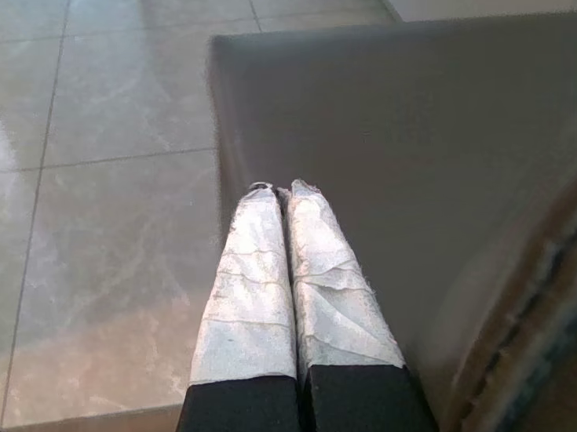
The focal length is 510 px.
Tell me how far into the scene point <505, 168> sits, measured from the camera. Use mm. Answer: About 347 mm from the camera.
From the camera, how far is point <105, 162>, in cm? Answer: Point <105, 162> sits about 109.7 cm away.
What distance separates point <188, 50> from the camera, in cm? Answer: The camera is 140.0 cm from point <188, 50>.
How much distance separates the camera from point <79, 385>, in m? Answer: Point <79, 385> sits about 0.772 m away.
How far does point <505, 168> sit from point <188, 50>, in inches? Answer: That's roughly 47.6 in.
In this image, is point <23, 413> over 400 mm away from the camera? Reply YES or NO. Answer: YES
